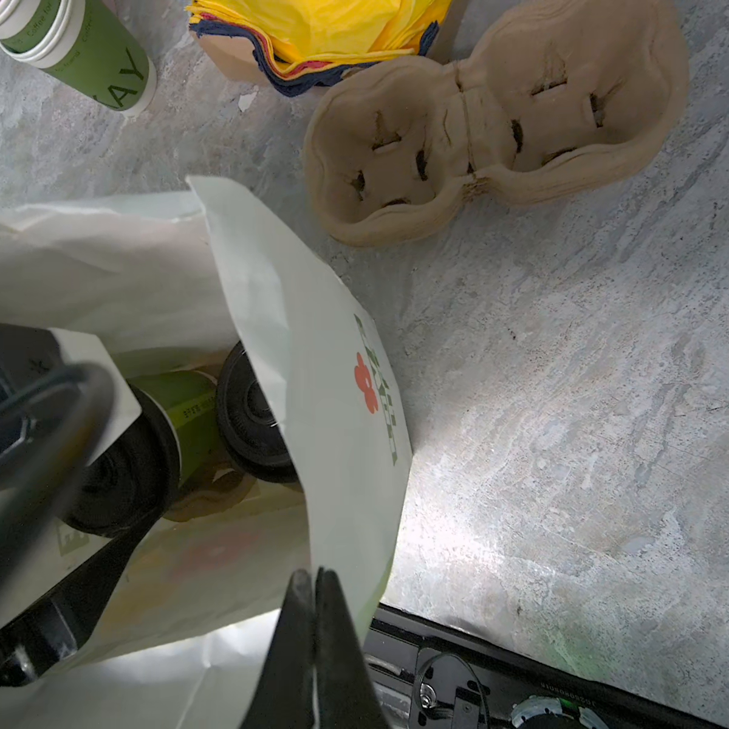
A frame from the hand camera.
<question>What lateral offset do the fingertips have to make up to be aligned with the brown pulp cup carrier near (533,123)?</question>
<answer>Right by 15.2 centimeters.</answer>
<question>How far forward is the brown pulp cup carrier near (533,123), measured from the fingertips along where the gripper points?</question>
<answer>About 25.7 centimeters.</answer>
<question>Before grasping, in my camera's picture, do I need to go up or down to point straight at the brown pulp cup carrier near (533,123)?</question>
<answer>Up.</answer>
